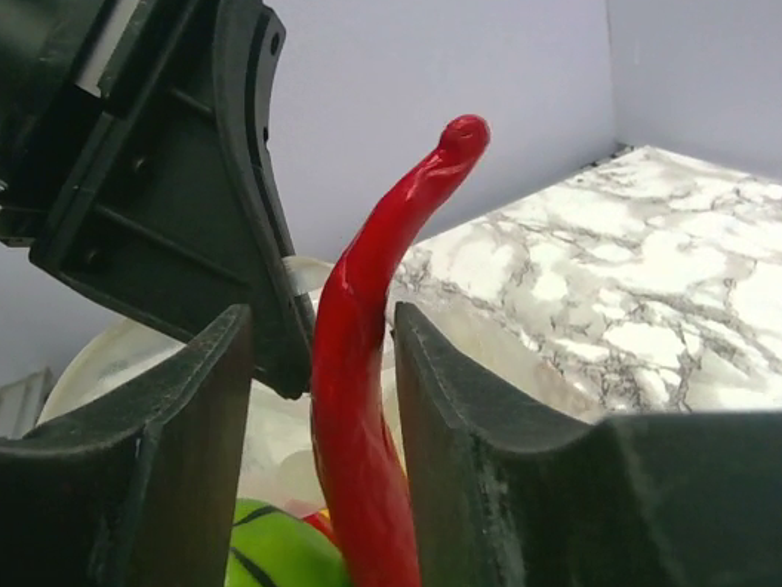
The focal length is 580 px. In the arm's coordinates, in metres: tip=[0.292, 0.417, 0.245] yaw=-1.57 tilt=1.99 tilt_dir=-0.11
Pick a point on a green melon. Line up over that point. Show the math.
Green melon: at (280, 556)
Spot straight below the gripper: below the image
Offset right in the image ≈ -0.030 m
Offset up in the image ≈ -0.013 m (measured parallel to the ground, though from here the point appears above the landing spot)
Image right, in the arm's axes = (cos(yaw), sin(yaw)) = (cos(-1.57), sin(-1.57)) = (0.001, -1.000)
Image up, in the arm's axes = (-sin(yaw), cos(yaw)) = (1.000, 0.001)
Move = offset right * image right + offset up * image up = -0.030 * (0.001, -1.000) + (-0.013) * (1.000, 0.001) = (-0.013, 0.030) m
Goal = tip + move = (0.292, 0.417) + (-0.013, 0.030) = (0.279, 0.447) m
Distance to move = sqrt((-0.013)^2 + 0.030^2) = 0.033 m
Lined up before moving (within 0.02 m)? 0.033 >= 0.02, so no
